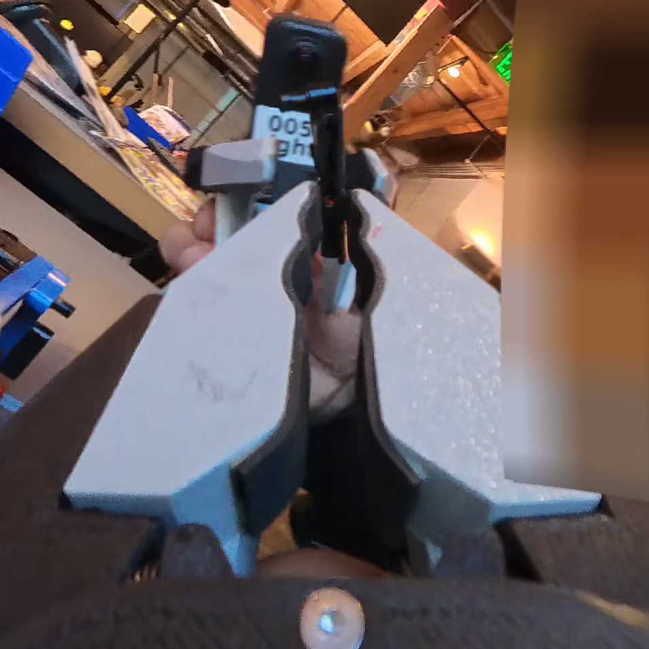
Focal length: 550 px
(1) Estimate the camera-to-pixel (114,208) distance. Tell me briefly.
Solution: 553 mm from the camera.
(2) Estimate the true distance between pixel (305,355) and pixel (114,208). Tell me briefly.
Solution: They're about 524 mm apart.
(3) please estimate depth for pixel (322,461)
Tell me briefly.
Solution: Depth: 413 mm.
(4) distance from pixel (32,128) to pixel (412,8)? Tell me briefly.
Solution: Estimated: 3954 mm.
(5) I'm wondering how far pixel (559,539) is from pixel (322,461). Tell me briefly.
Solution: Close to 357 mm.
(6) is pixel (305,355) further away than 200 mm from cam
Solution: nope
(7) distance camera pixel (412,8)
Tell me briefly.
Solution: It's 3678 mm away.
